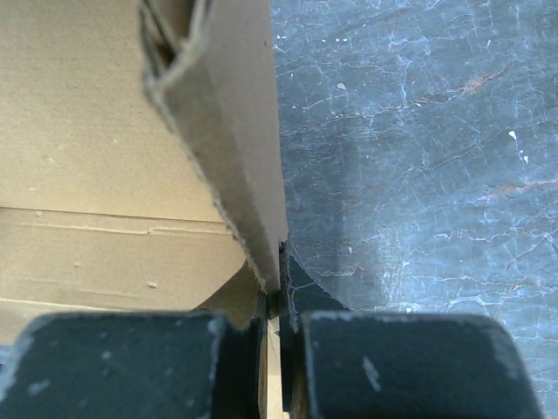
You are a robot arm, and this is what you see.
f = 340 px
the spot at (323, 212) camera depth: 13 in
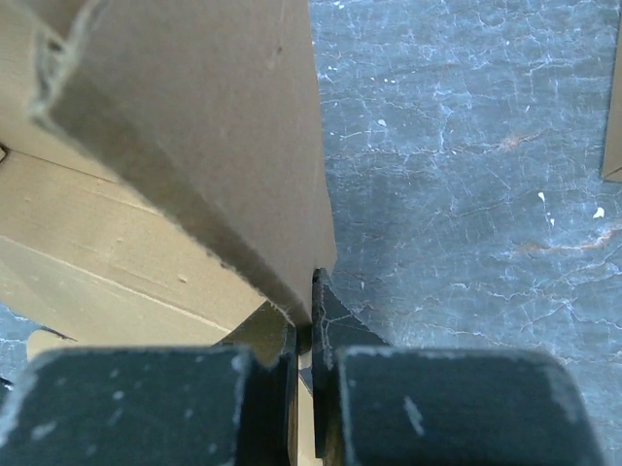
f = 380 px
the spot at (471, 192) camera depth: 14 in
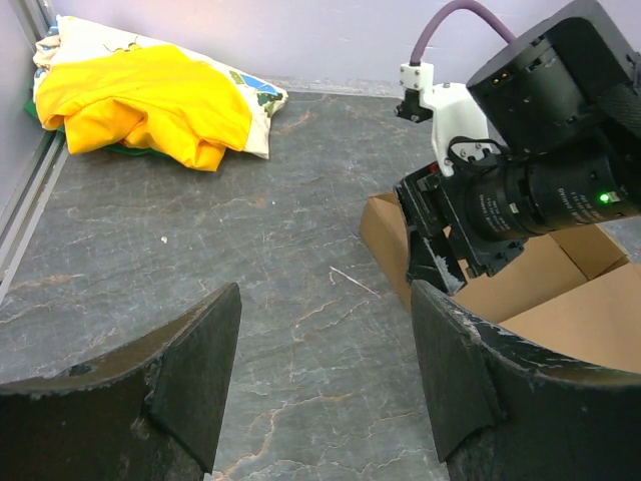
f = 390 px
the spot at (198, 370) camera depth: 4 in
